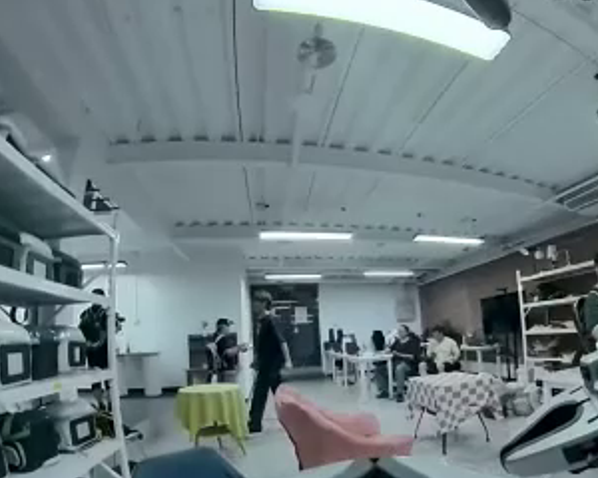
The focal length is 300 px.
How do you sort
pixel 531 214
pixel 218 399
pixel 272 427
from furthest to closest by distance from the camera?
pixel 531 214, pixel 272 427, pixel 218 399

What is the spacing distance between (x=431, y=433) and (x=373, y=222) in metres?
3.20

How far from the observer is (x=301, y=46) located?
1.47 metres

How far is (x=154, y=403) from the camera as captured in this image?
13.606 feet

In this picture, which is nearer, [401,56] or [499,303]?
[401,56]

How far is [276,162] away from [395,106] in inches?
43.80

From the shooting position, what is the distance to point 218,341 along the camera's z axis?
4.54 m

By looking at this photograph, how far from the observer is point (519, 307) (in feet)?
13.14

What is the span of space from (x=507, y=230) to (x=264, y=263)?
421.1 cm

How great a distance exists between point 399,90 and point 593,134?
197.7 centimetres

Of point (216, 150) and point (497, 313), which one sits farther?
point (497, 313)

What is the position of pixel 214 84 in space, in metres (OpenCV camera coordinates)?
(-0.621, -1.106, 2.174)

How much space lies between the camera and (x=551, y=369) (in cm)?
286.2

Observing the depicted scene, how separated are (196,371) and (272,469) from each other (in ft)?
9.17

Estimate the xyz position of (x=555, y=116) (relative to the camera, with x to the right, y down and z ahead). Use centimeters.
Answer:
(209.8, -121.1, 203.2)

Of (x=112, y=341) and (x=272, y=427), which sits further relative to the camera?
(x=272, y=427)

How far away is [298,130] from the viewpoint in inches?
95.54

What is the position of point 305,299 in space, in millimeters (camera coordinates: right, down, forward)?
(103, 1036, 5153)

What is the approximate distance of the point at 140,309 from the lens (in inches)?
192.03

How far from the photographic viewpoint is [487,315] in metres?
4.43

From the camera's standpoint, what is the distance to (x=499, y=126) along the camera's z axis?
2333 millimetres

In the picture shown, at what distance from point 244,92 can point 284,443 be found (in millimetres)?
3297

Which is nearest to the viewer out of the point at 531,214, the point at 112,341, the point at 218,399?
the point at 112,341
